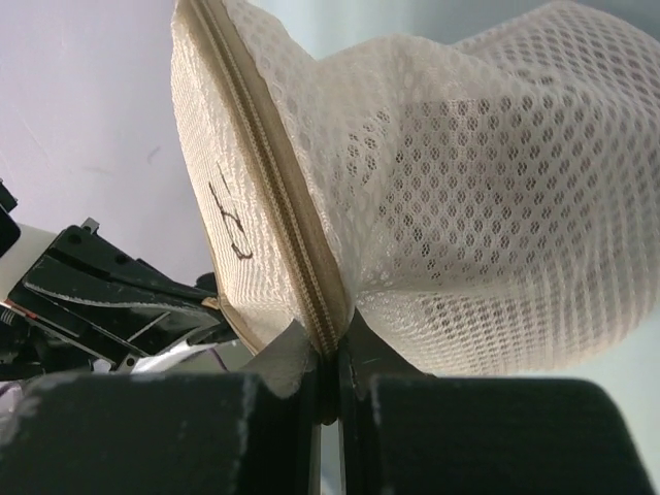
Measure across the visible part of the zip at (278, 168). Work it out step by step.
True span ≈ 1.1 cm
Edges: (254, 178), (297, 161)
Span in pixels = sqrt((297 - 254)^2 + (178 - 161)^2) = 46 px
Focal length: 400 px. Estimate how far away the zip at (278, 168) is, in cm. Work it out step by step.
Depth = focal length * true span / span in pixels = 400 * 1.1 / 46 = 9.6 cm
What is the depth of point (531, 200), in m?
0.137
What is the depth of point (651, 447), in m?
0.191
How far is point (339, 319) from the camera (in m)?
0.101
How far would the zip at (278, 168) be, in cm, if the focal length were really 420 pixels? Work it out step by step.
Depth = focal length * true span / span in pixels = 420 * 1.1 / 46 = 10.0 cm
